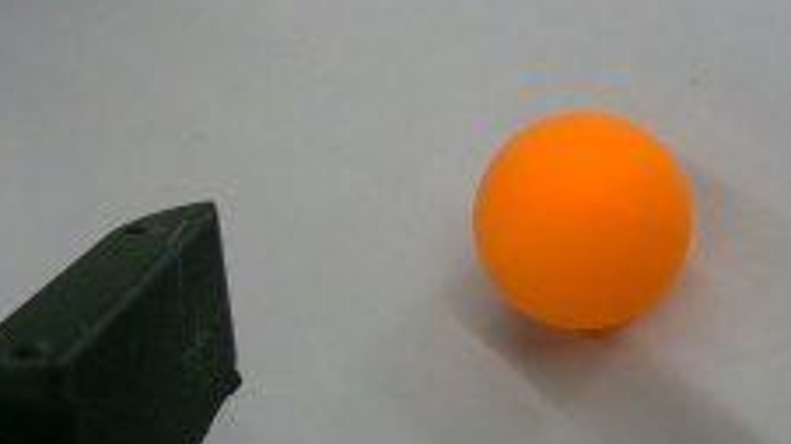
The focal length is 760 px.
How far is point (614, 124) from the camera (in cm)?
13.5
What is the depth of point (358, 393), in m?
0.15
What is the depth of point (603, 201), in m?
0.13
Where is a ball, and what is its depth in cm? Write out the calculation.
Position in the image: (582, 222)
Endpoints: (474, 222), (691, 222)
Apparent size = 691 - 474 = 217 px
Actual size ≈ 3.8 cm
Distance from the camera = focal length × actual size / apparent size = 760 × 3.8 / 217 = 13.3 cm
